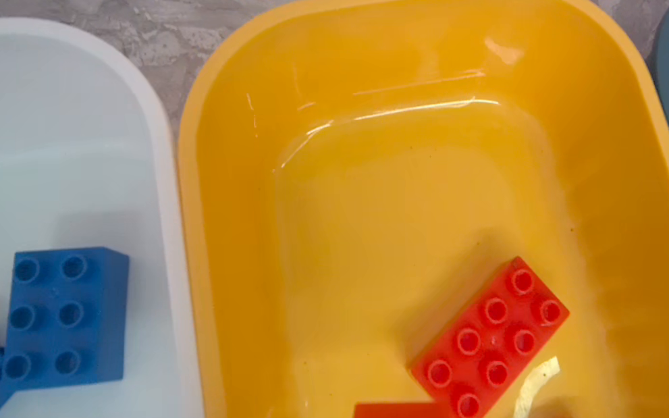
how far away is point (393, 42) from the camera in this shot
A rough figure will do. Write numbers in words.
eighteen centimetres
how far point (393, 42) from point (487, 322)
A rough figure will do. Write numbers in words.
eleven centimetres
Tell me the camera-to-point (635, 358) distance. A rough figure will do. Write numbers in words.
seventeen centimetres
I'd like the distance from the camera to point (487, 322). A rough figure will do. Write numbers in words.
seventeen centimetres
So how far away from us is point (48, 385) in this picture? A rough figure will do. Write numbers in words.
eighteen centimetres
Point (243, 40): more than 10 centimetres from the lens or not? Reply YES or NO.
YES
